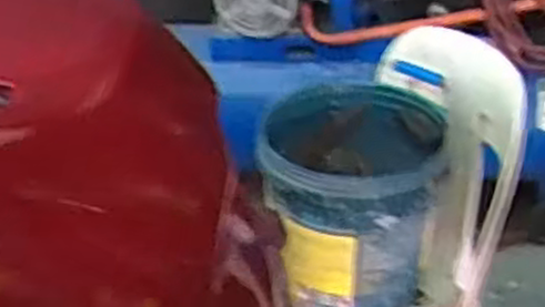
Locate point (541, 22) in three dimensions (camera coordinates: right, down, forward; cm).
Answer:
(73.2, -35.6, 240.9)

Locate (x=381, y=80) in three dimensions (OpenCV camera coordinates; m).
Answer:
(0.212, -0.143, 1.722)

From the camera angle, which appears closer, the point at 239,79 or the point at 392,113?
the point at 392,113

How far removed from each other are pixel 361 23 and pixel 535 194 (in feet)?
2.25

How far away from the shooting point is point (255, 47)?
7.692 ft

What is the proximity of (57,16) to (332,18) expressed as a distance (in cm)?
134.6

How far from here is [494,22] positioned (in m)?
2.28

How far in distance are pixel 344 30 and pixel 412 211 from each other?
0.99m

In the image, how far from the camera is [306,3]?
7.624 ft

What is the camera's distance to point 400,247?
1445 millimetres

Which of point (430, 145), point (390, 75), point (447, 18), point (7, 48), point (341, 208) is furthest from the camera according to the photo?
point (447, 18)

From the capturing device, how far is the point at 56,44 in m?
1.03

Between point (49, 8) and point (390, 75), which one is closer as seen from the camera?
point (49, 8)

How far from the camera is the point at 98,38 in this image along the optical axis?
1024 mm

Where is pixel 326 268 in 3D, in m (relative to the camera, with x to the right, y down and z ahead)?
(0.092, 0.195, 1.482)

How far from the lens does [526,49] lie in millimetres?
2295

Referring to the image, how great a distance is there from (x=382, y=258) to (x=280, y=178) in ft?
0.70

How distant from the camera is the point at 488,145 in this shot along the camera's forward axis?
1575mm

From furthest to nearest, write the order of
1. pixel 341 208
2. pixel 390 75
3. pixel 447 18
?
pixel 447 18, pixel 390 75, pixel 341 208

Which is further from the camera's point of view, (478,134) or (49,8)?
(478,134)

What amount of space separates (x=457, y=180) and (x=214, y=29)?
972mm

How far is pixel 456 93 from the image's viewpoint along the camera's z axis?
5.385ft

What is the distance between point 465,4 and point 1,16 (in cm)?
158.2
